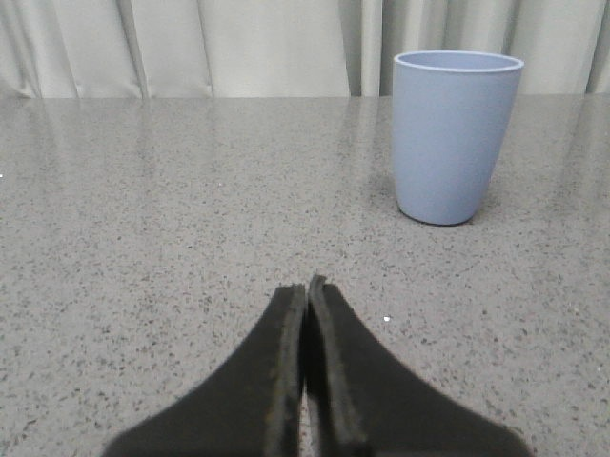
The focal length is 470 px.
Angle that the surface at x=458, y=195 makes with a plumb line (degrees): 9
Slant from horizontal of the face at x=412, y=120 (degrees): 80
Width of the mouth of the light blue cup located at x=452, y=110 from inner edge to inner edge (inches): 2.9
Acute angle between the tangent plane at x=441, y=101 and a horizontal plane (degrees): 81
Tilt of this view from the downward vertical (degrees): 61
